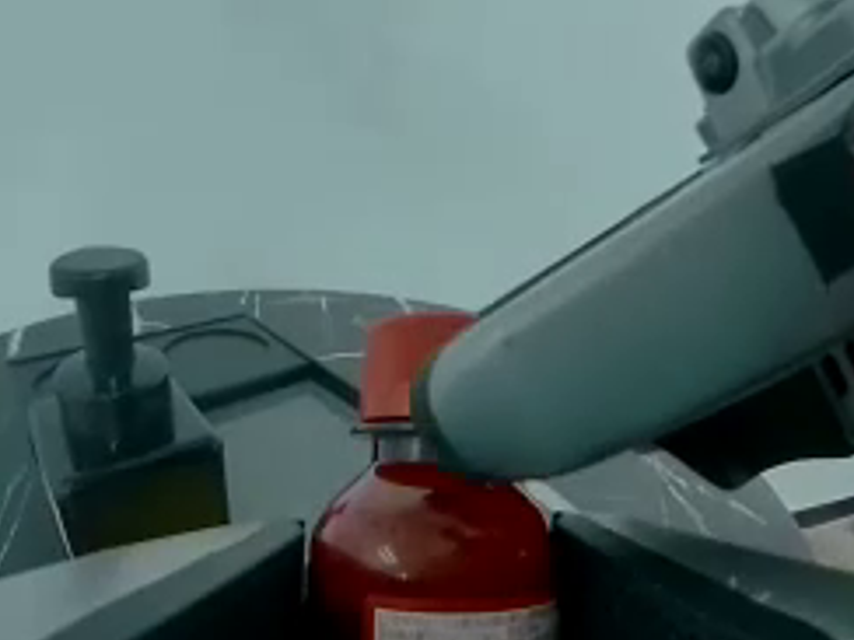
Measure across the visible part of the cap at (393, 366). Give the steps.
Physical size ~ 2.3 cm
Opposite edges: (362, 414), (429, 311)
Size in the image = sqrt((429 - 362)**2 + (414 - 311)**2) = 123 px
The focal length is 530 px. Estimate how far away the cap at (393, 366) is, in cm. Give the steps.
Depth = focal length * physical size / size in the image = 530 * 2.3 / 123 = 9.9 cm
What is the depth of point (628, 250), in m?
0.071
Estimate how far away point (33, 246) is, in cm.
68.6
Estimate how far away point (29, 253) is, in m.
0.687
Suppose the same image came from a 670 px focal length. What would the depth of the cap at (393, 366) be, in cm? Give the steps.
Depth = focal length * physical size / size in the image = 670 * 2.3 / 123 = 12.5 cm
